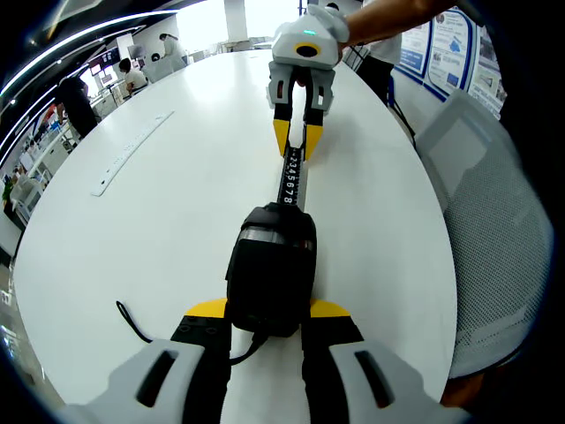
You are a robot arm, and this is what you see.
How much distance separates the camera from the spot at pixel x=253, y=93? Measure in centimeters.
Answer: Depth: 41.2cm.
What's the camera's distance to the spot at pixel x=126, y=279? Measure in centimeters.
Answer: About 15.2cm.
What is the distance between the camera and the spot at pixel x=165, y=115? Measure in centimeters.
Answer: It's about 38.0cm away.
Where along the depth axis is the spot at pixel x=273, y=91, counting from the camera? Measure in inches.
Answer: 7.6in, roughly.
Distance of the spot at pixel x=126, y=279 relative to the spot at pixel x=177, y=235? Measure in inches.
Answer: Roughly 3.3in.
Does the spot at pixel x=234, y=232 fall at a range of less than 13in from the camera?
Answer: yes
